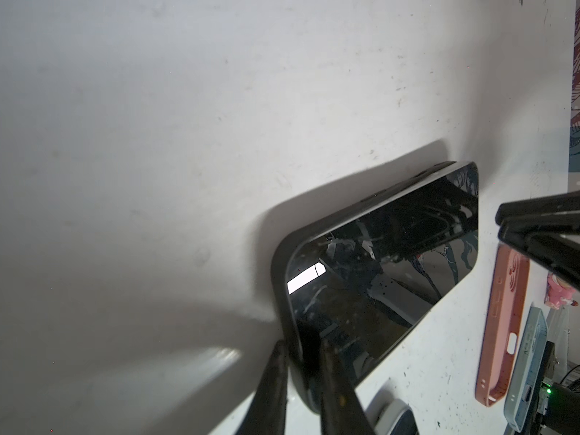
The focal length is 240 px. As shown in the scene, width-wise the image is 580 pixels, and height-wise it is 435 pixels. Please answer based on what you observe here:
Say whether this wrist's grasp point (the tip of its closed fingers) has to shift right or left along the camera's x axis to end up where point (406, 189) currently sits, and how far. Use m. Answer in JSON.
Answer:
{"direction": "right", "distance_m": 0.050}

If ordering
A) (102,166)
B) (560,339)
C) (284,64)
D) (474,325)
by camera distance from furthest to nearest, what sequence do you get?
1. (560,339)
2. (474,325)
3. (284,64)
4. (102,166)

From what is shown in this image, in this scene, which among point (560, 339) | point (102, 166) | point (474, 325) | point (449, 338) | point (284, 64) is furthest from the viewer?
point (560, 339)

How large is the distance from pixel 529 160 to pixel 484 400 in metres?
0.251

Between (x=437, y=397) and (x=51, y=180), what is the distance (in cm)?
24.8

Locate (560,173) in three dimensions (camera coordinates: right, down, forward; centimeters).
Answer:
(46.0, -7.0, 38.9)

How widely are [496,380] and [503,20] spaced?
0.332m

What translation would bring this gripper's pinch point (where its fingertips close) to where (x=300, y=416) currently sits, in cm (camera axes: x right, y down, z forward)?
(0.1, 3.1, 1.1)

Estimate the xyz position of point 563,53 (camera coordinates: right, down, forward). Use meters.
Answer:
(0.402, -0.224, 0.332)

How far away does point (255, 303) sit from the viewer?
0.290ft

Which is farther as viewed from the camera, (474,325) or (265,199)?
(474,325)

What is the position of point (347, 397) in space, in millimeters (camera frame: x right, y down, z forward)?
(16, 45, 66)

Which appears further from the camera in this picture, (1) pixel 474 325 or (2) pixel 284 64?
(1) pixel 474 325

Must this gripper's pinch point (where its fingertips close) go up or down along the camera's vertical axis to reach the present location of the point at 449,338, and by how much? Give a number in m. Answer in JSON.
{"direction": "down", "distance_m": 0.039}

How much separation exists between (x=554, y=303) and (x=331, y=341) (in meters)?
0.523

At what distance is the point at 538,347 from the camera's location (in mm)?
336

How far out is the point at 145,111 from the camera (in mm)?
62

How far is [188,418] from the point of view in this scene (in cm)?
8.0

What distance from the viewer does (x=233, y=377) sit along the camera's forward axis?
8.7cm

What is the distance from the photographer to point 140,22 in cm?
5.9

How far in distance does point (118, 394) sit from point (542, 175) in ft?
1.549

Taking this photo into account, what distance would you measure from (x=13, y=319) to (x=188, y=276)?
3.5cm

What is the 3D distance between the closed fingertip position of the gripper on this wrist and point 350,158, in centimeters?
7.6

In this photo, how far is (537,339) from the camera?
33.6 cm

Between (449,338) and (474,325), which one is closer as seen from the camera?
(449,338)

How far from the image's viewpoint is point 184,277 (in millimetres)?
74

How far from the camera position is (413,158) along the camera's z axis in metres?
0.130
